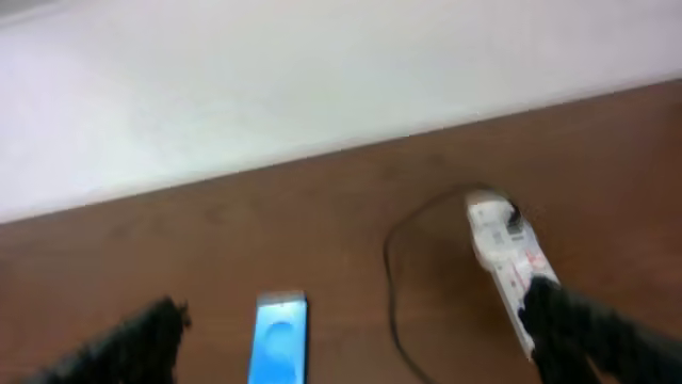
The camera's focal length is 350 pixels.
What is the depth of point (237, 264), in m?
0.543
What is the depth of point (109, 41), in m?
0.501
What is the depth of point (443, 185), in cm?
55.8
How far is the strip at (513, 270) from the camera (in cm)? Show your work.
Physical size ≈ 6.9 cm
Opposite edges: (495, 280), (545, 255)
Size in pixels = sqrt((545 - 495)^2 + (280 - 255)^2) = 56 px
Depth = focal length * physical size / size in pixels = 350 * 6.9 / 56 = 43.1 cm
